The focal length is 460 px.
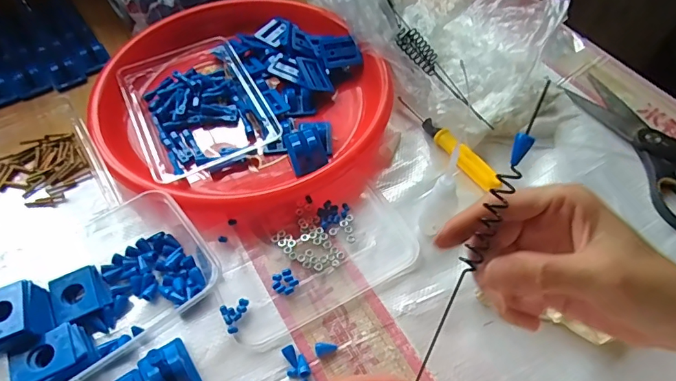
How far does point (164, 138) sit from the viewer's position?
1.524ft

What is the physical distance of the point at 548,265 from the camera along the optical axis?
221 mm

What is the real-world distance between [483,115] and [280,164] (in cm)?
20.8

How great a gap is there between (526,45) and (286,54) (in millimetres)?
258

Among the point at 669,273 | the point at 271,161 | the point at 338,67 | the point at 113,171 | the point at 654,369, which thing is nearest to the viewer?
the point at 669,273

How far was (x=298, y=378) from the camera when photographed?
33.2 centimetres

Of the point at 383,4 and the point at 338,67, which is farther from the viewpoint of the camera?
the point at 338,67

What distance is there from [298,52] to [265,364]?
33.8 cm

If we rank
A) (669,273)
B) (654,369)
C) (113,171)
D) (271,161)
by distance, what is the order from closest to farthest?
(669,273), (654,369), (113,171), (271,161)

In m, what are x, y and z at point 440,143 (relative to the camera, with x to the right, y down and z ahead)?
(0.103, -0.047, 0.459)

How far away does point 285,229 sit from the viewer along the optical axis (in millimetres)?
406

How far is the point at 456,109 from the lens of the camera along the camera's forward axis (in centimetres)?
44.9

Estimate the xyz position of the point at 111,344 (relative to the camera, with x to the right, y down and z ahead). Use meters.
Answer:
(-0.170, 0.115, 0.344)

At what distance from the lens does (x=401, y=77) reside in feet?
1.600

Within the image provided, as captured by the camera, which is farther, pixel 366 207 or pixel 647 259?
pixel 366 207

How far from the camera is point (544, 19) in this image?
1.492ft

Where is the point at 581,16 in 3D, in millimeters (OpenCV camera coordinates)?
(692, -493, 1300)

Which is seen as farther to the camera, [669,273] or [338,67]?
[338,67]

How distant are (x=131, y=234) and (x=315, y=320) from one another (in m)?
0.185

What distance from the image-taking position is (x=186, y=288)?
14.57 inches

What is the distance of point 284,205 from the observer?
42.1 centimetres

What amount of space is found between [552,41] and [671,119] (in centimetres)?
16.4

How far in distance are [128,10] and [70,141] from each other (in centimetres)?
18.3
